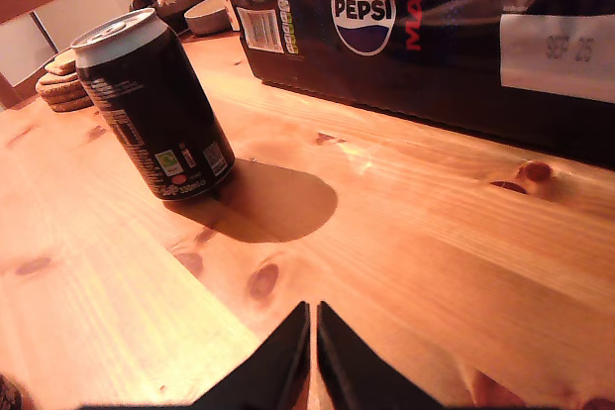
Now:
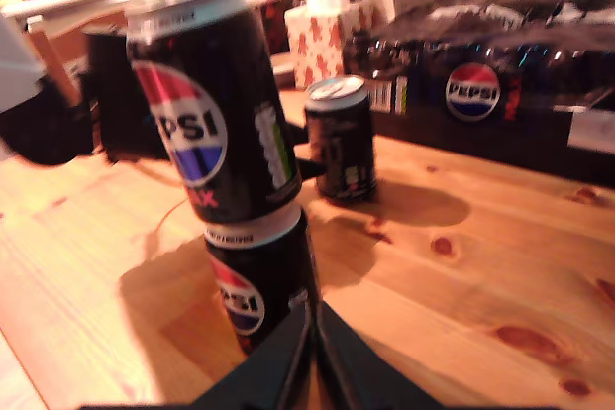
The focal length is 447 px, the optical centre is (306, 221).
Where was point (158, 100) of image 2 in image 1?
moved
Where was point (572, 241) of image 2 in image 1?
[471, 276]
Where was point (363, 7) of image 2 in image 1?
out of view
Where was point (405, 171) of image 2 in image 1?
[287, 144]
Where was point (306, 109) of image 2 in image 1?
[77, 68]
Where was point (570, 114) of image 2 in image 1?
[497, 26]
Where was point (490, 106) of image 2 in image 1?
[387, 30]
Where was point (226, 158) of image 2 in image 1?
moved
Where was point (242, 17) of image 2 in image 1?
moved
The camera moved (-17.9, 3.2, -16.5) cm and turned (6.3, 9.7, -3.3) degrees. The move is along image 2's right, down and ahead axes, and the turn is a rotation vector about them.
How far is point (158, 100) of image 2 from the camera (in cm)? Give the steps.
Same point in image 1: it moved, so can't triangulate
Estimated depth ≈ 20.8 cm
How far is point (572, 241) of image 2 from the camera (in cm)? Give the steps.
Same point in image 1: (471, 276)
Lens distortion: small
With the camera's turn undone = (471, 276) rotated by (-6.3, -9.7, 3.3) degrees = (387, 330)
Shift in x = 387 - 572 = -185 px
Pixels from centre = 387 - 306 = 81 px
Depth = (focal length × move right - pixels from centre × move ahead) / shift = (447 × (-17.9) - 81 × (-16.5)) / (-185) = (-8001.3 - (-1336.5)) / (-185) = -6664.8 / (-185) = 36.0 cm
